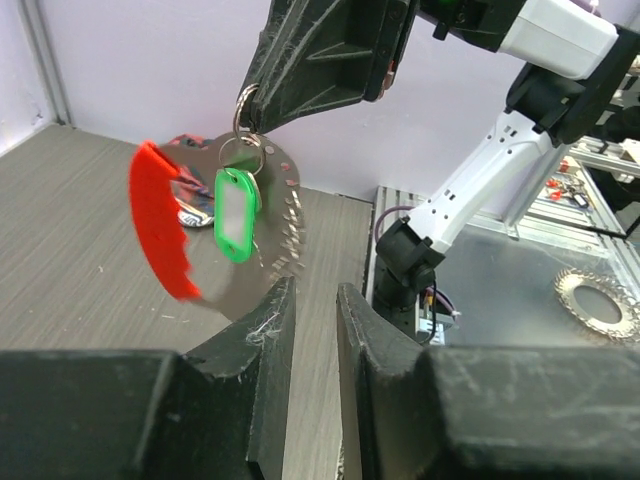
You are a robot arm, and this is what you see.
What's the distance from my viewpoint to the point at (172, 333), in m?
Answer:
I'd estimate 0.528 metres.
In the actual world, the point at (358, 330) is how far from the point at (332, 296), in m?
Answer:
The distance is about 0.535 metres.
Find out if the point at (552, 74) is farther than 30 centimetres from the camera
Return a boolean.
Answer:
True
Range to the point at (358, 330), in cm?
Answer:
9.3 centimetres or so.
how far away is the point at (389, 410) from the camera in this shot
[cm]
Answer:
5.2 centimetres or so.
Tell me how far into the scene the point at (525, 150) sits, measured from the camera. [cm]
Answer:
46.5 centimetres or so.
